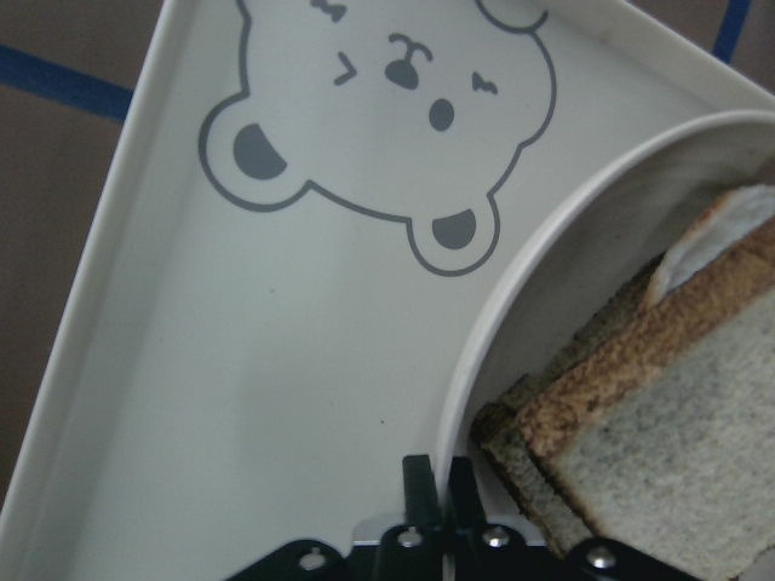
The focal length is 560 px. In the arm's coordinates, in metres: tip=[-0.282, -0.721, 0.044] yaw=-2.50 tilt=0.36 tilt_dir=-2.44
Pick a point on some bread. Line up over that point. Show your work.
Bread: pixel (649, 436)
Where the gripper would land: (382, 441)
Gap right in the image ~ 0.059 m
Gap up in the image ~ 0.014 m
Image right, in the arm's axes = (cos(yaw), sin(yaw)) = (cos(-2.50), sin(-2.50)) = (-0.801, -0.598)
Image up, in the arm's axes = (-sin(yaw), cos(yaw)) = (0.598, -0.801)
Move = gap right * image right + gap up * image up = 0.059 * (-0.801, -0.598) + 0.014 * (0.598, -0.801) = (-0.039, -0.046) m
Goal = tip + move = (-0.282, -0.721) + (-0.039, -0.046) = (-0.321, -0.767) m
Length of the move = sqrt((-0.039)**2 + (-0.046)**2) = 0.060 m
Already lined up (within 0.02 m)? 0.060 >= 0.02, so no
